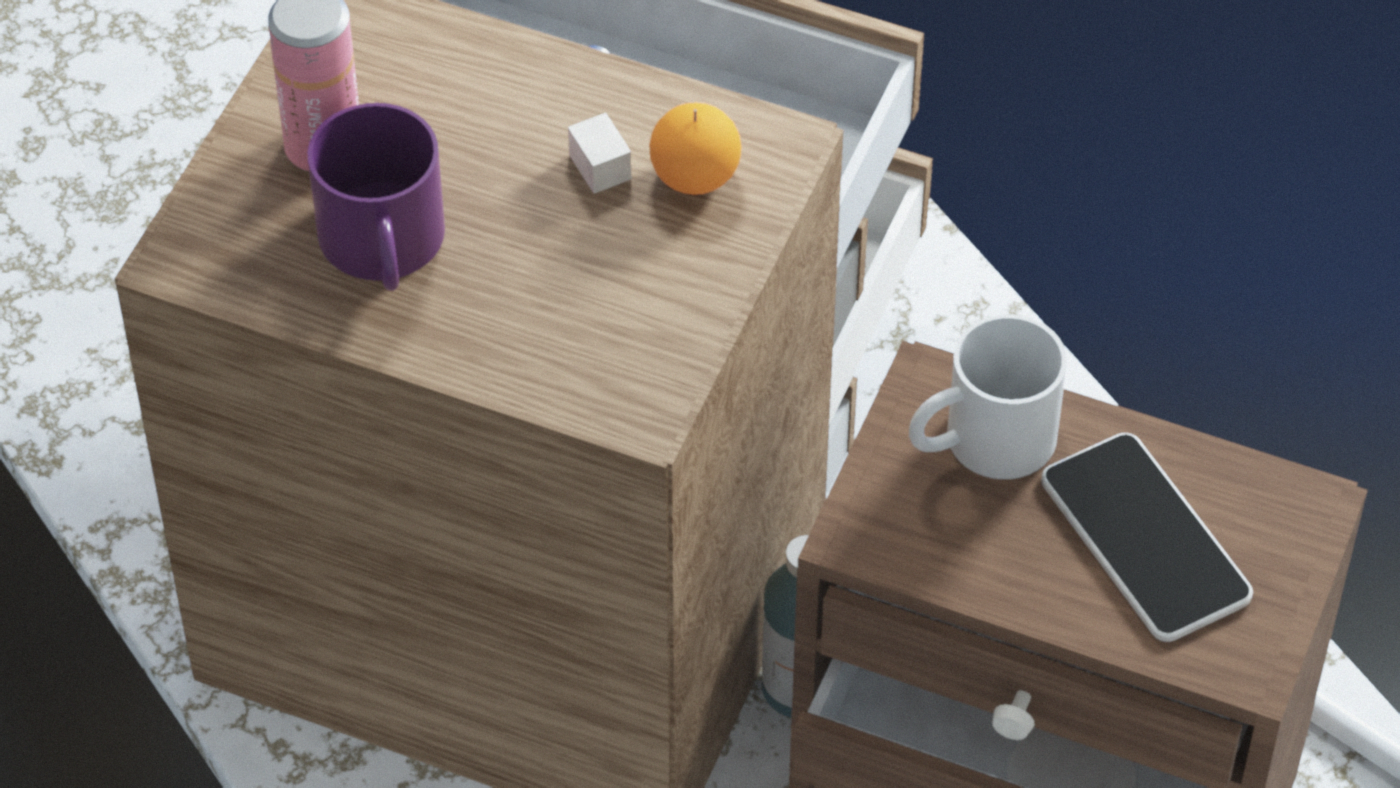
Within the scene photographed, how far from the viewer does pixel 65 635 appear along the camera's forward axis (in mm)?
3949

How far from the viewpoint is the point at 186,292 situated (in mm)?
2470

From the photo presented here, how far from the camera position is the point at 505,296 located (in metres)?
2.468

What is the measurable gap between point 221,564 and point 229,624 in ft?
0.262

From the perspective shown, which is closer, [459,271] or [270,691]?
[459,271]

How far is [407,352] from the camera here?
244.0 cm

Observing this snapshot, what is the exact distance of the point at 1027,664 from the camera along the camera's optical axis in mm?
2455

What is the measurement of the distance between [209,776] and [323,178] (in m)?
1.488

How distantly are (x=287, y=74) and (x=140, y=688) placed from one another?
62.10 inches

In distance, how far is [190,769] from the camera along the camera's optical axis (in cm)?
385.1

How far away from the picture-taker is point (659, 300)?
246.6 centimetres

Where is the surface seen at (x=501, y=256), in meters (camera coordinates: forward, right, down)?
(2.488, -0.132, -0.091)

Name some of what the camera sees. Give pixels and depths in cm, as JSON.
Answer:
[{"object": "block", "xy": [599, 153], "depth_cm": 250.5}]

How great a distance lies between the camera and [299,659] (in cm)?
277.0

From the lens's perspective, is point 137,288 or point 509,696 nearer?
point 137,288

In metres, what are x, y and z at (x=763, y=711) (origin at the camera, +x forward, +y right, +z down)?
(2.844, 0.048, 0.241)

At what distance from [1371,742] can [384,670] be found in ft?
2.420

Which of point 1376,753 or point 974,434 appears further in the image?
point 1376,753
